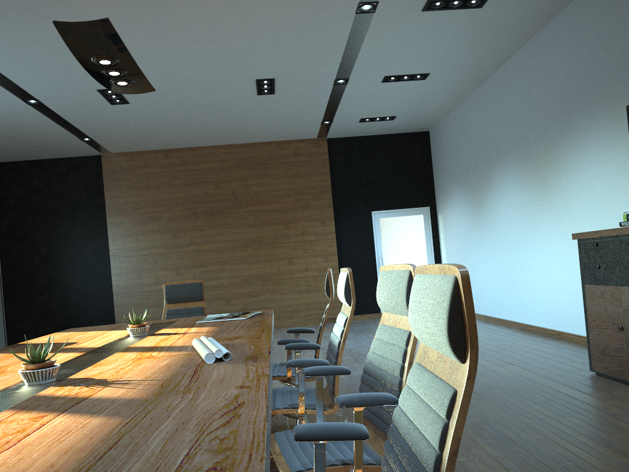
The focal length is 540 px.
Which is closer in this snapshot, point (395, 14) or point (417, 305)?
point (417, 305)

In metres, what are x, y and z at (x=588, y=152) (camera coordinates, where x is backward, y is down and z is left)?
(-5.75, -1.15, -2.89)

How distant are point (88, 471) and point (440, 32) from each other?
6.38 metres

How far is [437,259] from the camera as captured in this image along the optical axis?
11125 mm

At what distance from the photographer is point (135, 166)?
10.6 meters

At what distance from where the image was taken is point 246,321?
389 centimetres

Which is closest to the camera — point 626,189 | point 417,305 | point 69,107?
point 417,305

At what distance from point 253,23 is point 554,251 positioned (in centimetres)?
437

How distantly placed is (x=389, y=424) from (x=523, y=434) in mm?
1688

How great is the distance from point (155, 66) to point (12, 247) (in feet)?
19.6

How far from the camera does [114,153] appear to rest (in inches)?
417

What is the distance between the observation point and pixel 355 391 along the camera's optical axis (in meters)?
4.89

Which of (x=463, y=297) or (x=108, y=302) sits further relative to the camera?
(x=108, y=302)

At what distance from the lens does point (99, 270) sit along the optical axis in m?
10.6

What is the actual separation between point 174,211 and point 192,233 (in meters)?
0.55

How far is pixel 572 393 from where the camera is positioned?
13.7ft

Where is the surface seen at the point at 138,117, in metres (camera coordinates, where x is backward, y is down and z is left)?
(-8.46, -2.24, 2.74)

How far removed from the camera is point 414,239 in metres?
11.1

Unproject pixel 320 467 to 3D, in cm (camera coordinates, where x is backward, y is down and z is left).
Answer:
(-158, 60, -2)

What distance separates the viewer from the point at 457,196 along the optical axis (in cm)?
986

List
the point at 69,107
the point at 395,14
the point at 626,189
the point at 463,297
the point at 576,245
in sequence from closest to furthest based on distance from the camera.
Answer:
the point at 463,297 < the point at 626,189 < the point at 395,14 < the point at 576,245 < the point at 69,107

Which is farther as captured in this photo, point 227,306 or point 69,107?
point 227,306

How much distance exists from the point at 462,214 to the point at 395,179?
1908 millimetres
